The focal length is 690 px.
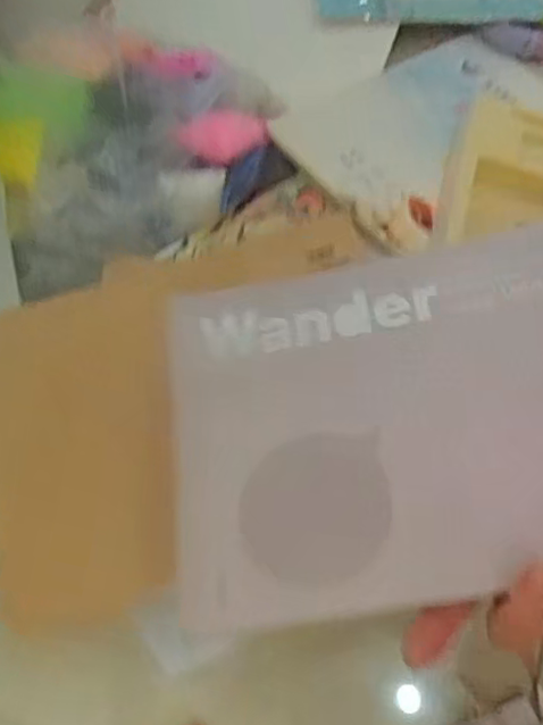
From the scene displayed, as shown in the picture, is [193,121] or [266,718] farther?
[193,121]

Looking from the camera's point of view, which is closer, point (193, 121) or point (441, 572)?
point (441, 572)

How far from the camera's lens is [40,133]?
1.480 feet

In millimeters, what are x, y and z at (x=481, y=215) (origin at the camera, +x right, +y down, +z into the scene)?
(152, -107, 503)

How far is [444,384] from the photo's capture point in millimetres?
355

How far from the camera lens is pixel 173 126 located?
1.547 feet

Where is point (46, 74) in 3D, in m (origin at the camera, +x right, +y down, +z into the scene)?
(-0.154, -0.196, 0.463)

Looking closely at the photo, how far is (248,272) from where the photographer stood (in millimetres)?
483

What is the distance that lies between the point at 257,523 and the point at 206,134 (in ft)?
0.92

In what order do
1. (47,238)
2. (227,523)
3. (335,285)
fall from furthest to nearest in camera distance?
(47,238) → (335,285) → (227,523)

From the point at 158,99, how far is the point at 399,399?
27.1cm

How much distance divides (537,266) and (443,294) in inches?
1.98

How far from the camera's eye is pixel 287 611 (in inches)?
12.85

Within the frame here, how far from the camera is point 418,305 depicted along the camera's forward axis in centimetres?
38.3

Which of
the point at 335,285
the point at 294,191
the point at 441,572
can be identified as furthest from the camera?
the point at 294,191

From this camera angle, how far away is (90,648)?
0.43 m

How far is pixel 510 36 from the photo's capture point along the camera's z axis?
0.61 m

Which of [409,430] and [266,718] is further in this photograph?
[266,718]

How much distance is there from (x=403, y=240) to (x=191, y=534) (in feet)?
0.83

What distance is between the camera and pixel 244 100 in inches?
20.01

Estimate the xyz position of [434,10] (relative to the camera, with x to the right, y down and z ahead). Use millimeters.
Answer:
(143, -309, 603)

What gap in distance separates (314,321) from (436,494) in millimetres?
119

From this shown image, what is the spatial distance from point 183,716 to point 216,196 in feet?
1.11
